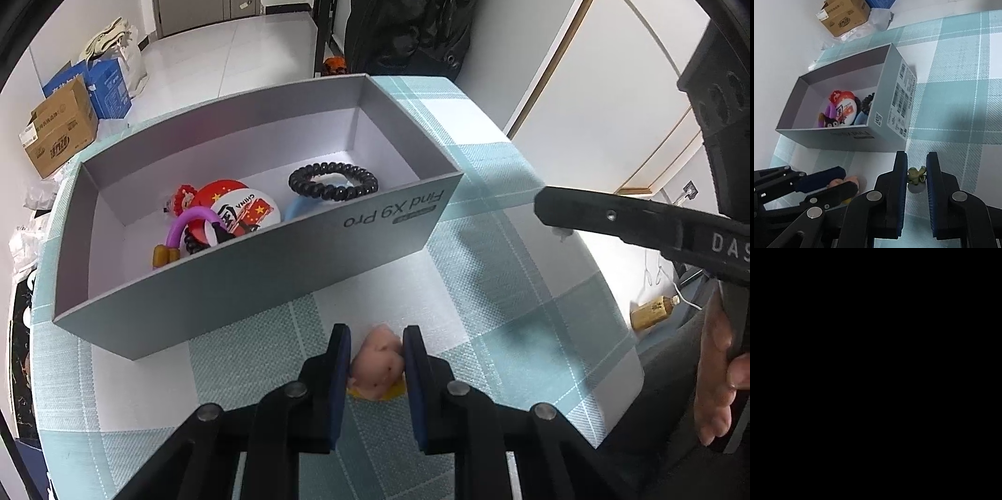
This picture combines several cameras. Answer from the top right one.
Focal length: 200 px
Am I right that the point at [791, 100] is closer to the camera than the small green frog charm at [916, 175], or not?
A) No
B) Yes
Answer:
A
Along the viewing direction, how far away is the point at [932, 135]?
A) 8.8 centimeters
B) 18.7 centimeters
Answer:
B
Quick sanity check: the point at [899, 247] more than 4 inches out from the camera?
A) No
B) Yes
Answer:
B
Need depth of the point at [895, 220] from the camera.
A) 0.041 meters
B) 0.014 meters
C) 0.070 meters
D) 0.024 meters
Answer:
C
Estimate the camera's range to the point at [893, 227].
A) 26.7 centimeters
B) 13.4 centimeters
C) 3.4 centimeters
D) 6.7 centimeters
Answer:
D
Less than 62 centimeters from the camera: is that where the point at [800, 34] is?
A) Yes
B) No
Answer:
B
